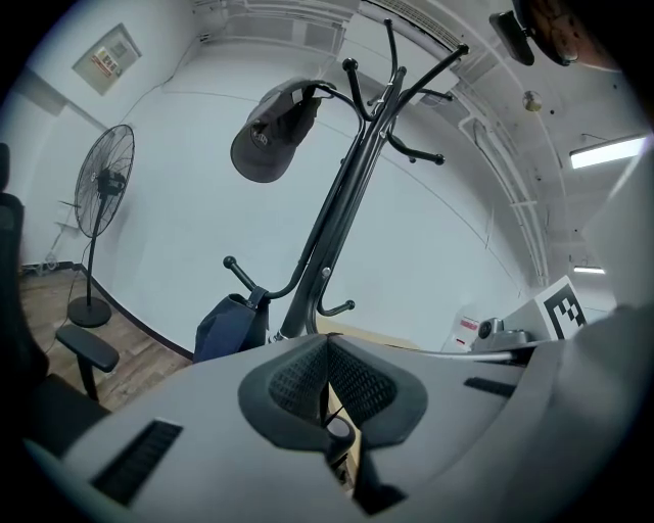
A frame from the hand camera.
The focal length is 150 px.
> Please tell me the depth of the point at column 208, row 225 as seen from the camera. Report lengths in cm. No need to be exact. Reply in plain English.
I'd say 91 cm.
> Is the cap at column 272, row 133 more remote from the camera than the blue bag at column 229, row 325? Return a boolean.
true
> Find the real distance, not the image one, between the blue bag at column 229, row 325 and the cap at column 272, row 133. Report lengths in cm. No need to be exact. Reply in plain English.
Straight line: 39 cm.
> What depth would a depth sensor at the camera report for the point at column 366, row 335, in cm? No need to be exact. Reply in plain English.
It's roughly 118 cm from the lens.
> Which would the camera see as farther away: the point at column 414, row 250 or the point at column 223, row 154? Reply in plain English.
The point at column 414, row 250.
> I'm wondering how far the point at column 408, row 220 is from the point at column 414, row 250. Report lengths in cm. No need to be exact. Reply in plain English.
It's about 28 cm.
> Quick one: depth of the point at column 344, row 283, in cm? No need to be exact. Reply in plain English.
About 115 cm from the camera.
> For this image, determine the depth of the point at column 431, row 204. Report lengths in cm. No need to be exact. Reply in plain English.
That's 132 cm.
